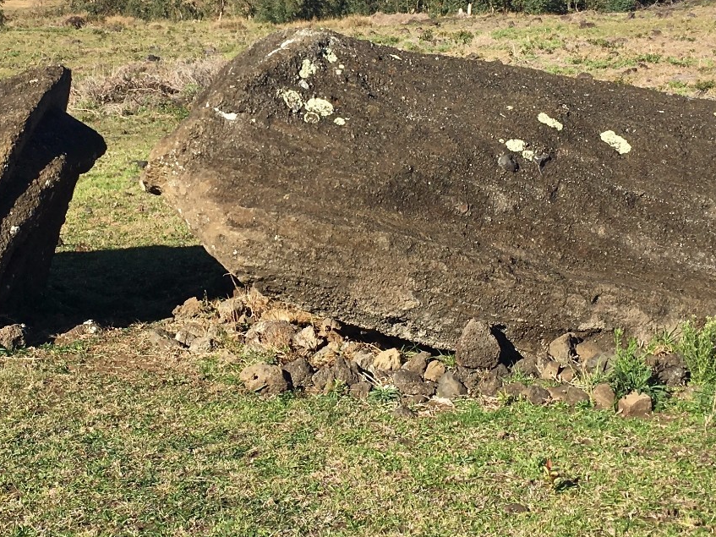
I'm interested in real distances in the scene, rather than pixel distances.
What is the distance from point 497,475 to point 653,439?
1.22 m

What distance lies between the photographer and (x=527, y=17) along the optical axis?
4141cm

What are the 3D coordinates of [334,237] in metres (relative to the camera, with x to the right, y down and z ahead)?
(-0.19, -0.24, 8.37)

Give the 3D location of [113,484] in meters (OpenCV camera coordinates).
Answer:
(-1.50, 1.31, 6.75)

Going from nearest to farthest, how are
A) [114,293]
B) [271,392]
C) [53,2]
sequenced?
[271,392], [114,293], [53,2]

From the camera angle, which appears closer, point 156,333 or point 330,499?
point 330,499

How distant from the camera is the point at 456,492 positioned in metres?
6.76

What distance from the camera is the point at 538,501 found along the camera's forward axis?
663cm

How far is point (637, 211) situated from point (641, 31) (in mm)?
25041

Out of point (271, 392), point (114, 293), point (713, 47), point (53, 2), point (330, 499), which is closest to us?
point (330, 499)

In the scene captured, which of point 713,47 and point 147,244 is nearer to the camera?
point 147,244

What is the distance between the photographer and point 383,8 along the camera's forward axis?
52.2 m

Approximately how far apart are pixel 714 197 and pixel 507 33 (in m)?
26.1

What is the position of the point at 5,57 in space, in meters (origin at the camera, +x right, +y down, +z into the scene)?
(-10.59, -6.32, 31.72)

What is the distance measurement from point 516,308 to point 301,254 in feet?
5.51

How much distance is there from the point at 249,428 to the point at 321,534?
1.65 meters

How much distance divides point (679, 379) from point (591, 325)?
0.72 meters

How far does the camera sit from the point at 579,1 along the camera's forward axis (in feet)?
160

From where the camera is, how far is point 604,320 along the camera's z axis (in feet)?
28.5

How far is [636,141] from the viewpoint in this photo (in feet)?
30.7

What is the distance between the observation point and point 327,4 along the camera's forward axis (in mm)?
52139

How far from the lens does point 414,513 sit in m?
6.48

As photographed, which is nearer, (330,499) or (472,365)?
(330,499)
